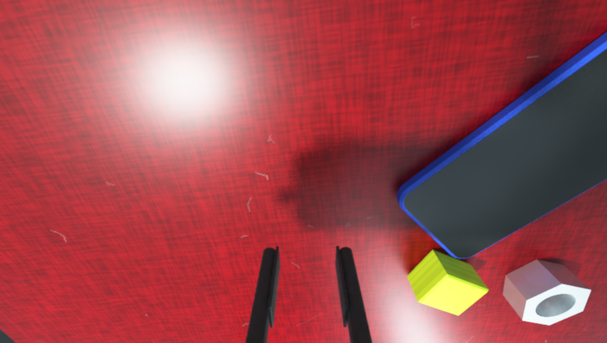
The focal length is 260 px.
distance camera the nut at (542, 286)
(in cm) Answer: The camera is 17.0 centimetres from the nut at (542, 286).
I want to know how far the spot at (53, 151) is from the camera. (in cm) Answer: It's about 14.0 centimetres away.
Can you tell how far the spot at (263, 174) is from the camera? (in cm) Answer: Around 14.8 centimetres.
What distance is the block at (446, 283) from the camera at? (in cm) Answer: Estimated at 15.9 centimetres.
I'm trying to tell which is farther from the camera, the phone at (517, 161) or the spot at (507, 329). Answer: That would be the spot at (507, 329).
